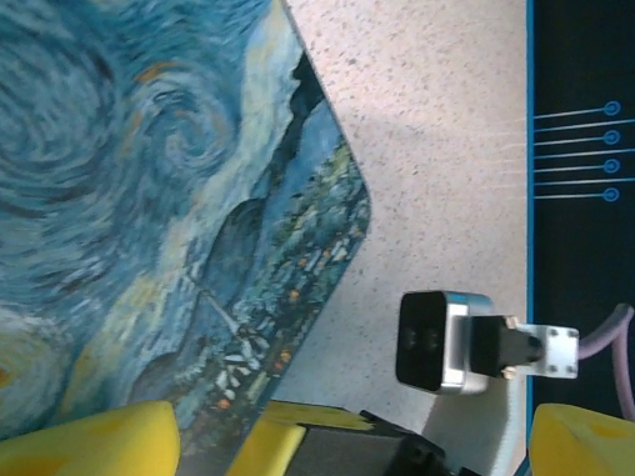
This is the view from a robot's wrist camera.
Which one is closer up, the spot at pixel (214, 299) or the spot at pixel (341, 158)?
spot at pixel (214, 299)

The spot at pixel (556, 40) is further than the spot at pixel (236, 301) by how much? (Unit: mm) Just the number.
517

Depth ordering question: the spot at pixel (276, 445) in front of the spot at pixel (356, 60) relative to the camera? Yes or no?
Yes.

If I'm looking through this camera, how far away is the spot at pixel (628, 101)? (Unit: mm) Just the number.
590

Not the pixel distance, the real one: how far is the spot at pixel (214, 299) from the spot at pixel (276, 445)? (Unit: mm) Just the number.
60

